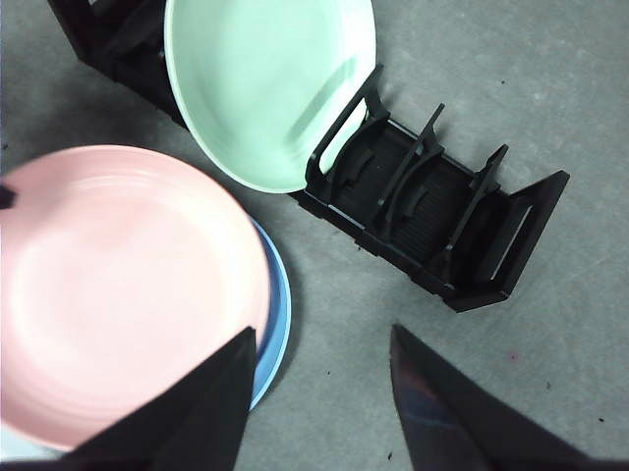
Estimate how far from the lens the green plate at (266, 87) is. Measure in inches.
13.5in
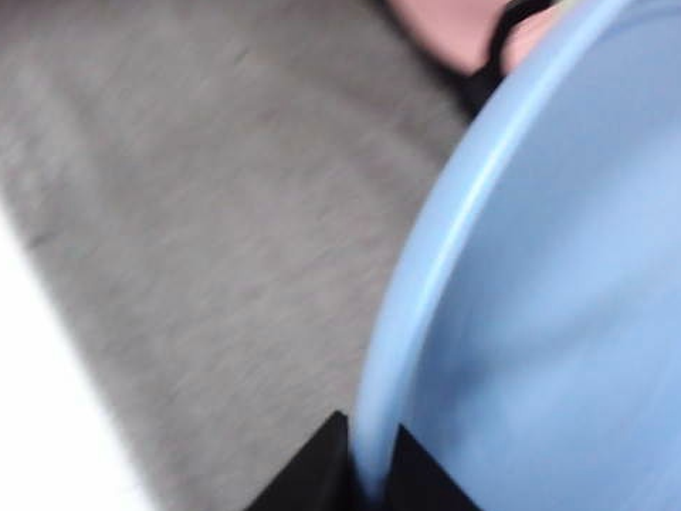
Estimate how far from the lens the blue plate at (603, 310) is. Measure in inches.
6.5in
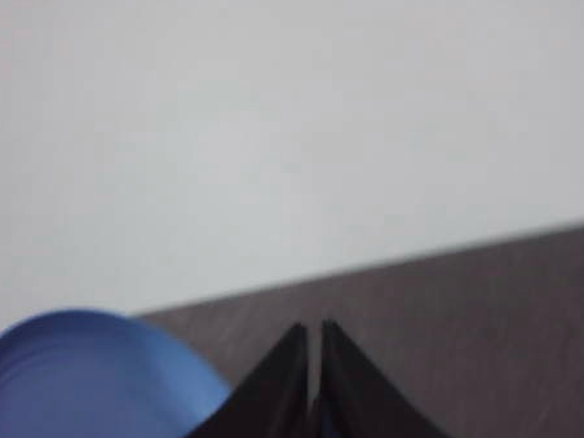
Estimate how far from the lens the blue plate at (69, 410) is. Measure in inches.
13.7in
